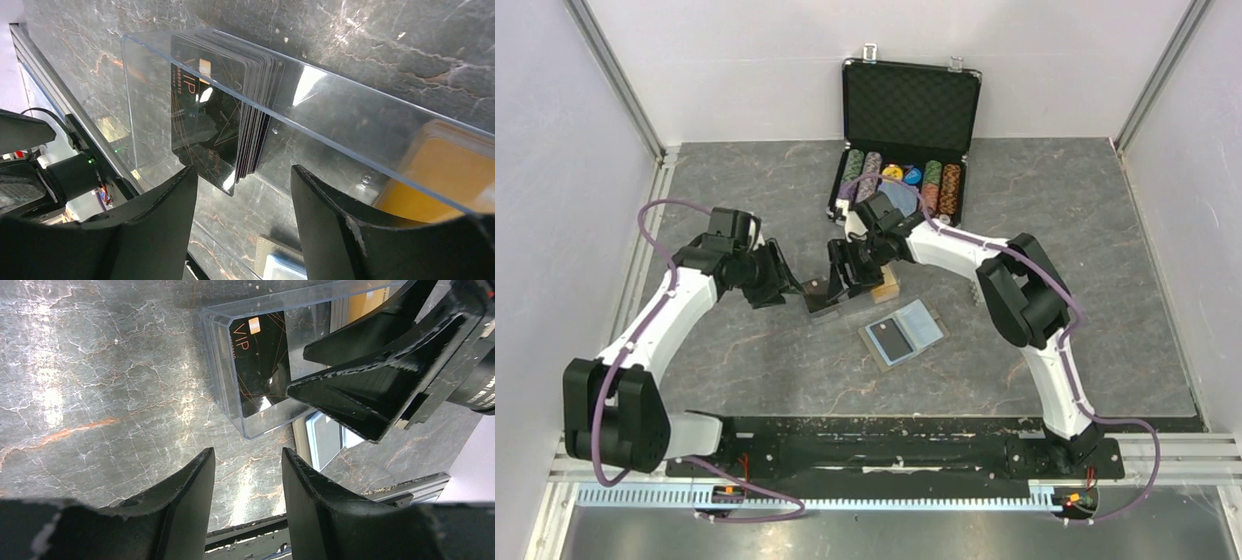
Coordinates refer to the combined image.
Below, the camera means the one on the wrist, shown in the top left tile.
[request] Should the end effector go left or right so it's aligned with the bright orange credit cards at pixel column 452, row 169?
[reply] From what I can see, right.
